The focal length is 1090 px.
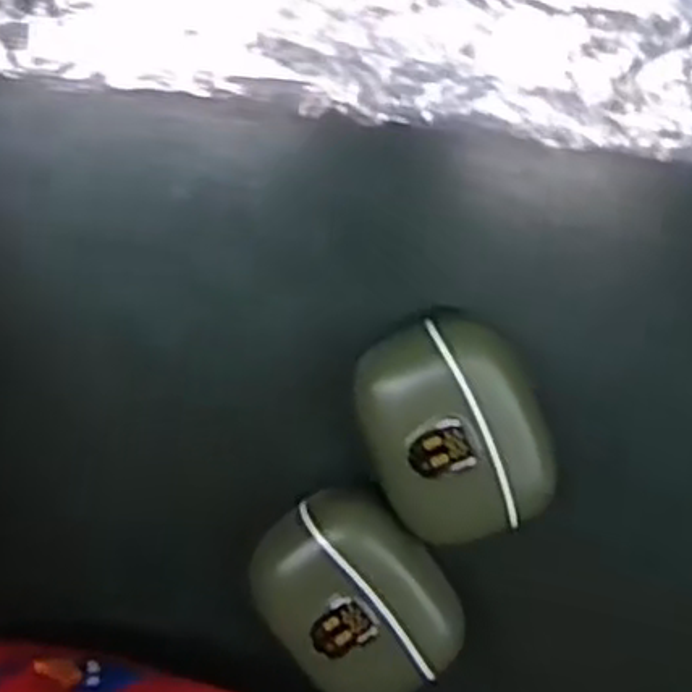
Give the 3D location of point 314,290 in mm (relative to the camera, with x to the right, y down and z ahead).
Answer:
(-9, -16, 305)

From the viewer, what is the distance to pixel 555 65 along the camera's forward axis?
287mm

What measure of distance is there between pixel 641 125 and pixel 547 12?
0.132 feet

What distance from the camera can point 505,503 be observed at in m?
0.288

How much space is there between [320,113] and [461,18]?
4.5 centimetres

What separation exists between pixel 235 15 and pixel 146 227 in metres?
0.063

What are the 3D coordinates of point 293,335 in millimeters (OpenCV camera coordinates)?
(-15, -3, 308)

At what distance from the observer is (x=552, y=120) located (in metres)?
0.293

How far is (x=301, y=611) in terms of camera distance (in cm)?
29.8

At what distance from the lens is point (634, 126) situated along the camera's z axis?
0.963ft

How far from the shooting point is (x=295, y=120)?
291 mm

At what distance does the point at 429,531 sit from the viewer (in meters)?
0.291

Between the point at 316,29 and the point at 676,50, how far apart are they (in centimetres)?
9.7

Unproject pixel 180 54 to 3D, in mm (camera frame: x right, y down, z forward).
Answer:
(-44, -77, 285)

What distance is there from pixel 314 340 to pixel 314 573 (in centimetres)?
6.4

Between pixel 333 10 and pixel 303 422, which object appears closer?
pixel 333 10

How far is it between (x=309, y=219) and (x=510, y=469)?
0.284 feet

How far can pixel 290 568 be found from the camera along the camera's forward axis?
29.9 cm

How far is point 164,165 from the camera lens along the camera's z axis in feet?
0.963
